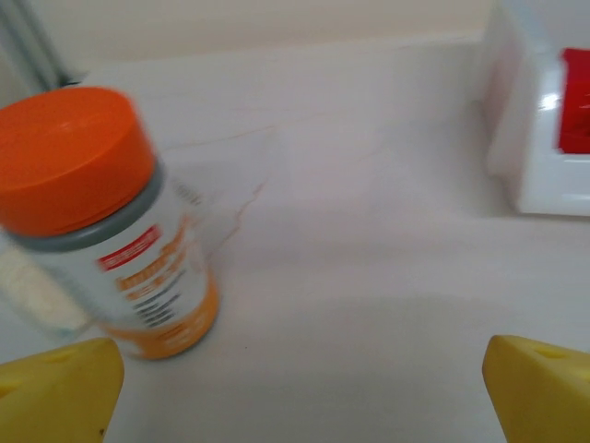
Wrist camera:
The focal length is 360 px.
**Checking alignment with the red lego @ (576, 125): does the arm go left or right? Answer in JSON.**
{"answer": "right"}

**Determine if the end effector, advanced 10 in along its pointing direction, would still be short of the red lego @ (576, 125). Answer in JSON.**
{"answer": false}

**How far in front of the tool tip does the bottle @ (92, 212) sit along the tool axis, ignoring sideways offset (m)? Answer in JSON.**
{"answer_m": 0.024}

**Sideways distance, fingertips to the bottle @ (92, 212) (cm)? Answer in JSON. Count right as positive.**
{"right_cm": -6.0}

